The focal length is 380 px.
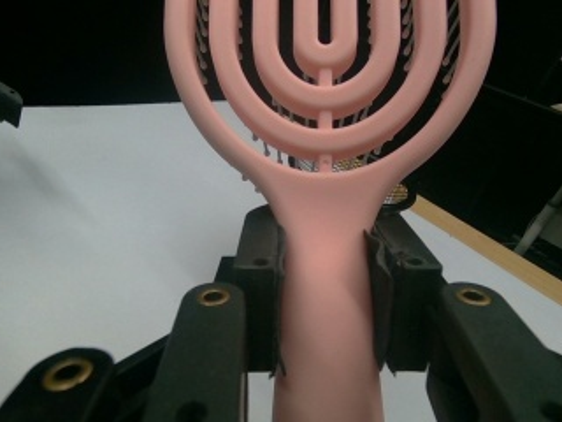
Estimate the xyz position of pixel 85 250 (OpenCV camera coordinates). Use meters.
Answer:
(-0.140, 0.028, 0.276)

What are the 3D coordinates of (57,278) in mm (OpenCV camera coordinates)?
(-145, 44, 248)

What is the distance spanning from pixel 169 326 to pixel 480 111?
1731 millimetres

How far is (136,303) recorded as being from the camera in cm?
24.7

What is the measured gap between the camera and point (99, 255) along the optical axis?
0.900ft

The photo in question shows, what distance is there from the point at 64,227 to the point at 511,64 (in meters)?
1.593

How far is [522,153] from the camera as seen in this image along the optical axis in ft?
4.951

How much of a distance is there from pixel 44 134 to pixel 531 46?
1.552 m

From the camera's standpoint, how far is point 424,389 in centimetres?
24.5

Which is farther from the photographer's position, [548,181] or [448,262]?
[548,181]

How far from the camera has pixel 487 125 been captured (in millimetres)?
1601

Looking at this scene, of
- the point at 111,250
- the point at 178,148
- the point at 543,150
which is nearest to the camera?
the point at 111,250

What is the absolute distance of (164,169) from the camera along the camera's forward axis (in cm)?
39.6

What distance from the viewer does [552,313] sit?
13.74 inches

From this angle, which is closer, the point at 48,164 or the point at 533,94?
the point at 48,164

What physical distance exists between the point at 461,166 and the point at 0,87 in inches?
69.32

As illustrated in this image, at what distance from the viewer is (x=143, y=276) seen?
0.268 m

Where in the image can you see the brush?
(329, 106)
